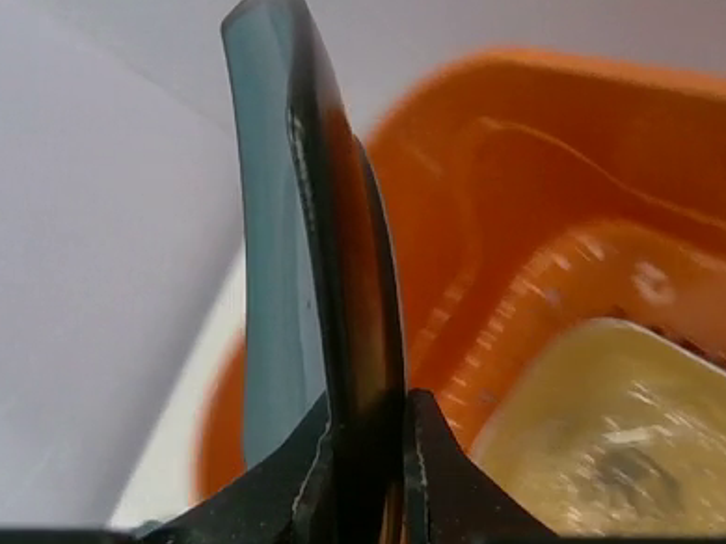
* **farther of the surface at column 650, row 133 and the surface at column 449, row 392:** surface at column 449, row 392
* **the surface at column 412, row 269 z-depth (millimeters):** 423
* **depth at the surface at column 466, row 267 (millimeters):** 437
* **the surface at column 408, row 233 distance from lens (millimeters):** 415
